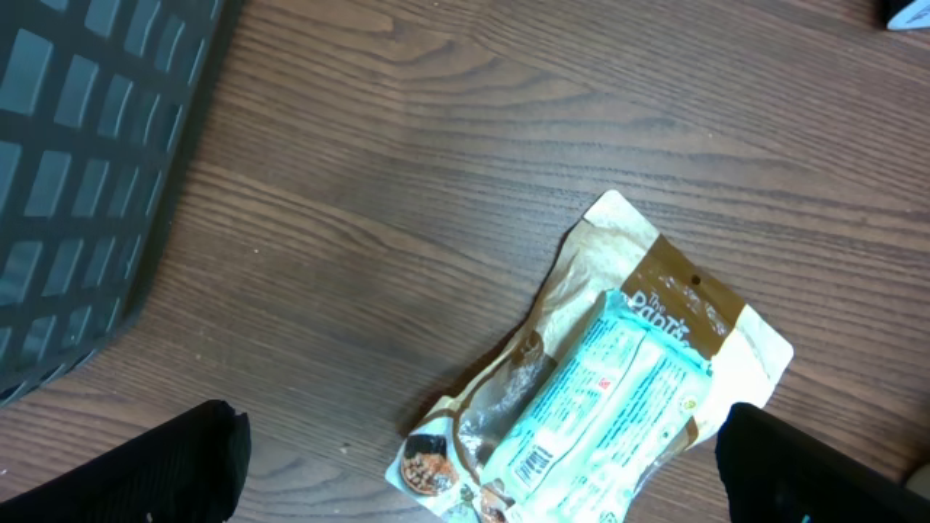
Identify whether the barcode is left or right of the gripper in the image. right
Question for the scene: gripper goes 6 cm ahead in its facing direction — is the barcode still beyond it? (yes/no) yes
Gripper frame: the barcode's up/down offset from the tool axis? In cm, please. down by 13.9 cm
